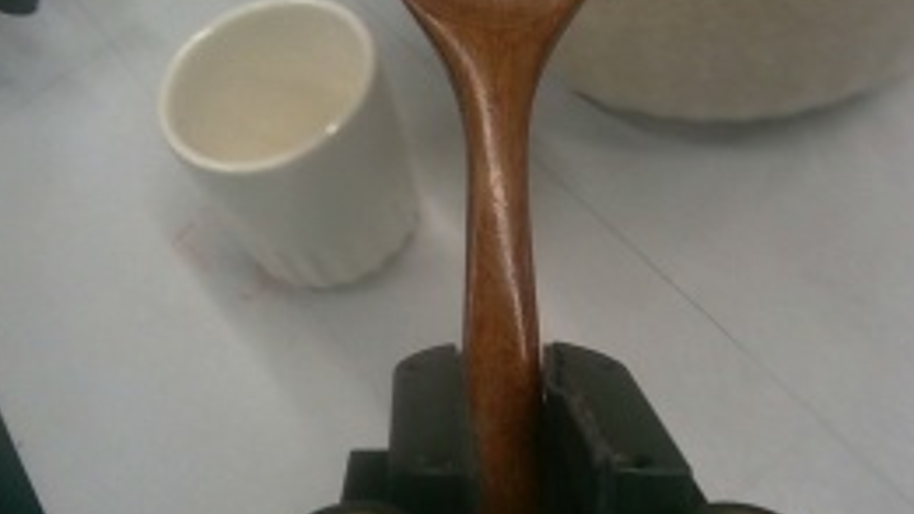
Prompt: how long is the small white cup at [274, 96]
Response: 8.5 cm end to end.

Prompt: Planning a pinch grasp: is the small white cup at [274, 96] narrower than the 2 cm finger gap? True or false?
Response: False

